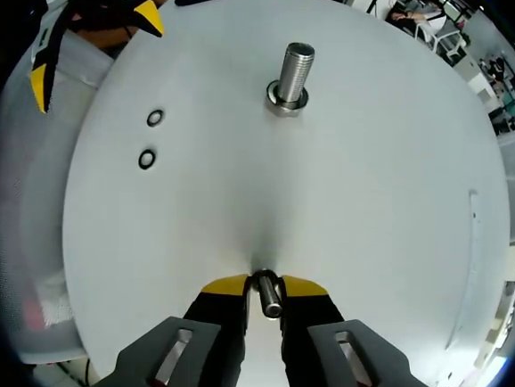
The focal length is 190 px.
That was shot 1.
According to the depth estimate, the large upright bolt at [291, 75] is 11.2 centimetres from the camera.
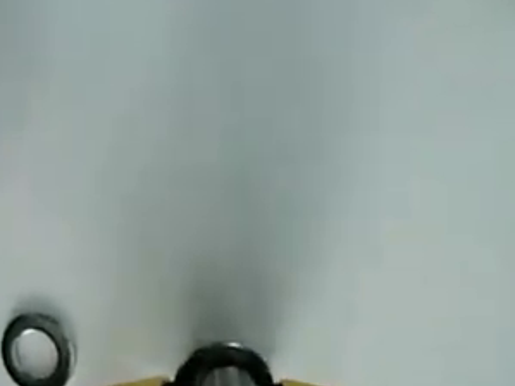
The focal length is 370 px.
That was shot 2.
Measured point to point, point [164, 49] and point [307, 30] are 7.5 centimetres apart.
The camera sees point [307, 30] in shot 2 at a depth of 18.1 centimetres.
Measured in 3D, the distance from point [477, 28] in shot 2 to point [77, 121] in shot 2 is 26.2 centimetres.
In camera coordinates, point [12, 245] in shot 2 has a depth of 13.1 centimetres.
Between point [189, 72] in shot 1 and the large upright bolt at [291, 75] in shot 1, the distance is 11.7 centimetres.
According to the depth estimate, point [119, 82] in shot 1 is 16.2 centimetres from the camera.
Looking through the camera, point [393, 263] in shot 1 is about 13.3 centimetres away.
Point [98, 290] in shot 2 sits 13.1 centimetres from the camera.
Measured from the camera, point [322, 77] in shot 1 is 16.8 centimetres away.
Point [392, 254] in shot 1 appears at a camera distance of 13.5 centimetres.
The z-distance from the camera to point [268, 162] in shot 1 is 14.5 centimetres.
